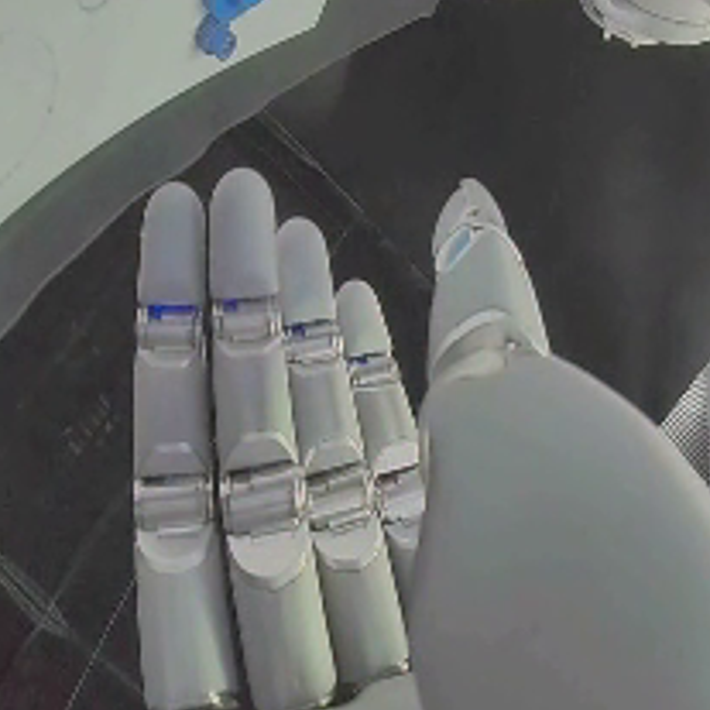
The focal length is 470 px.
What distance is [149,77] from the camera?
0.863 ft

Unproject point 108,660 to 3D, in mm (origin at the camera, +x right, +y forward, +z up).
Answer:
(-404, 626, -356)

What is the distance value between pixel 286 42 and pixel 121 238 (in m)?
0.587

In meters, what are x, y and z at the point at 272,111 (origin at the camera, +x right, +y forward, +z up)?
(-0.180, 0.904, 0.388)

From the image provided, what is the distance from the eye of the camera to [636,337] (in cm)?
115.0

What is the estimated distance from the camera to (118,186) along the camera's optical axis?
31.1cm

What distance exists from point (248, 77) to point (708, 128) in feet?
3.803

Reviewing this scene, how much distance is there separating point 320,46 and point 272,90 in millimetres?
76

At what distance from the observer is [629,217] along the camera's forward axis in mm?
1050

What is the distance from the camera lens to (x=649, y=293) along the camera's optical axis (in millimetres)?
1096

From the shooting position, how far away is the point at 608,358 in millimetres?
1192

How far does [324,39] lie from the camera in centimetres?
46.3

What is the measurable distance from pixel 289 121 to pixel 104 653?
0.818m

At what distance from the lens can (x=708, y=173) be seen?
3.095 ft

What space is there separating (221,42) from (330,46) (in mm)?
256

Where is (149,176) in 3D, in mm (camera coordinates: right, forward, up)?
(-163, 342, 108)

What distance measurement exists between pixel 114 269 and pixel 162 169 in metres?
0.553

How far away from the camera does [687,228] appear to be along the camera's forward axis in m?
1.008
